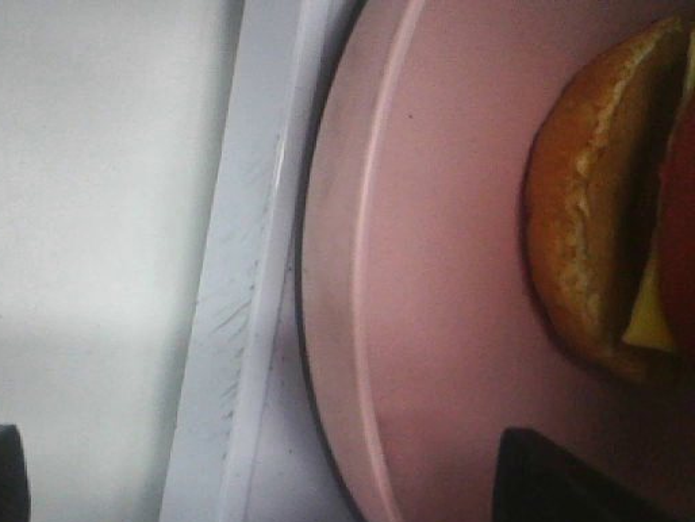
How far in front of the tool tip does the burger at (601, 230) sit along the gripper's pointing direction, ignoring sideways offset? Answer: 7.4 cm
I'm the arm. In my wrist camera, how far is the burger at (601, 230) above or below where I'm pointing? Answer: 2.4 cm up
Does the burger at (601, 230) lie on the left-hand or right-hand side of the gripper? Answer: right
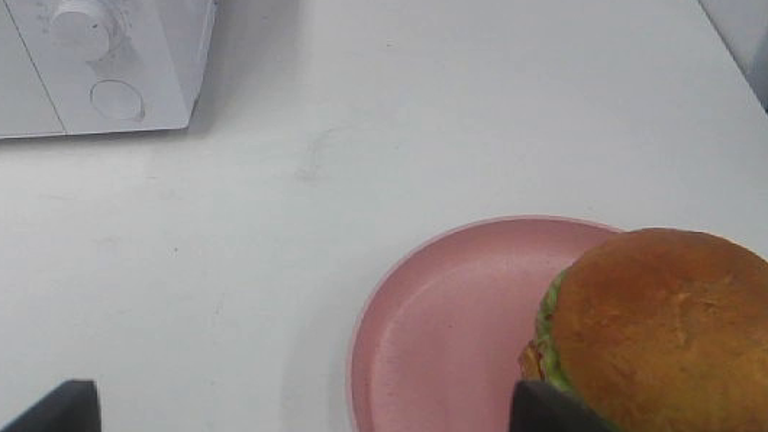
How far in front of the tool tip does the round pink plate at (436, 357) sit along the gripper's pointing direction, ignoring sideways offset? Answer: 24.3 cm
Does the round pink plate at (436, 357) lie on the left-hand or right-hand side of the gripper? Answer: right
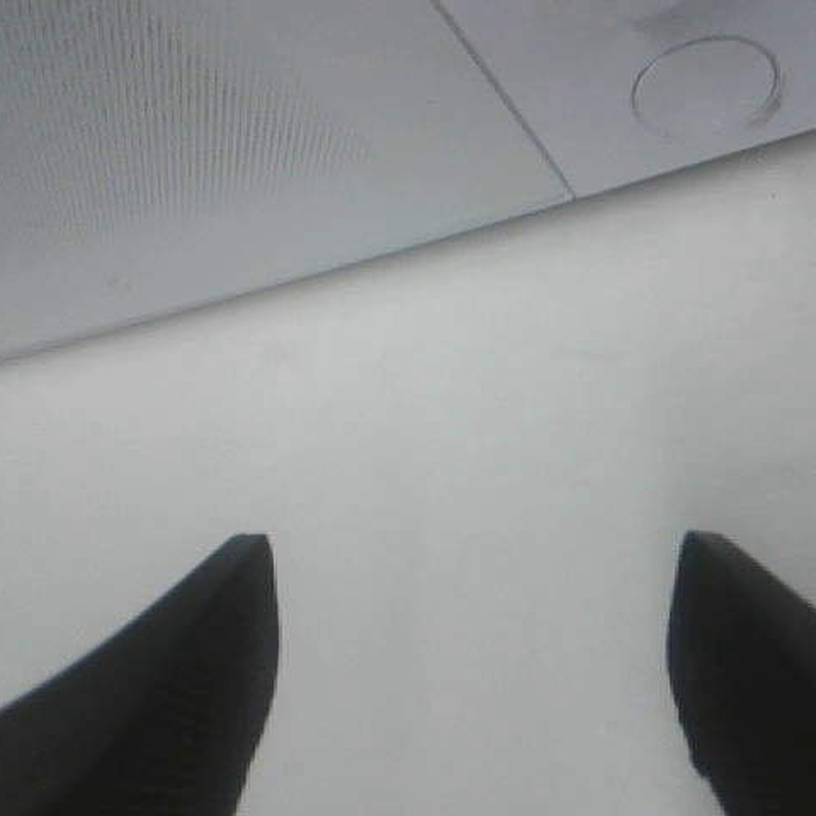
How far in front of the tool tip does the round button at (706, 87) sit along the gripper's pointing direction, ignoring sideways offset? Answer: 12.5 cm
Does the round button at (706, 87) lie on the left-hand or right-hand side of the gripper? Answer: right
